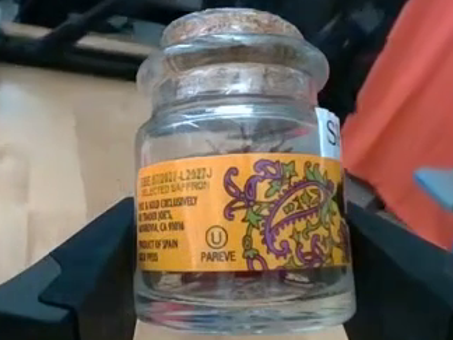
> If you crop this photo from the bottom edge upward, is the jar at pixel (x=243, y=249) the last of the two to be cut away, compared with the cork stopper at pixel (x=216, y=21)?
no
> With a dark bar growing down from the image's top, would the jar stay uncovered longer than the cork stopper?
yes
